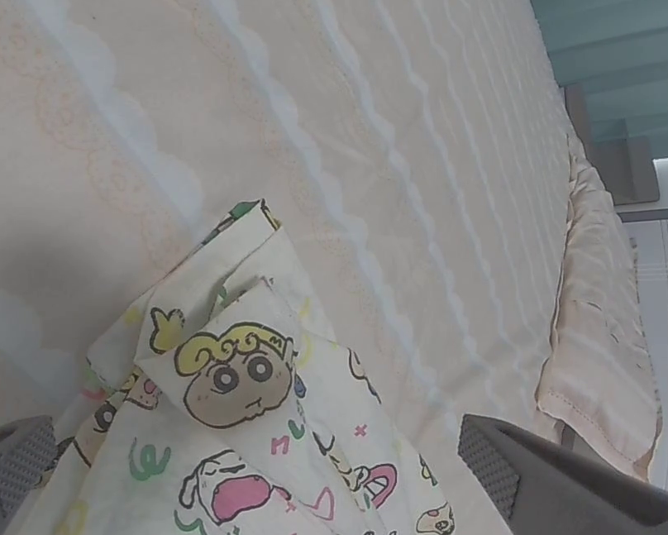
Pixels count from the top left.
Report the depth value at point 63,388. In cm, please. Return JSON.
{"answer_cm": 11.9}
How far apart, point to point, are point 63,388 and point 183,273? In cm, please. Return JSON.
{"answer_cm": 5.9}
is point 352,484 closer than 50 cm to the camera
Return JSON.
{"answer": true}
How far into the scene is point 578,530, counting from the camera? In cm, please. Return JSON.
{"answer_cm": 6.1}
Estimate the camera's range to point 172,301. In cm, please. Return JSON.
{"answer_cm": 14.7}
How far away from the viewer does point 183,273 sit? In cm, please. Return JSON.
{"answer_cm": 15.2}
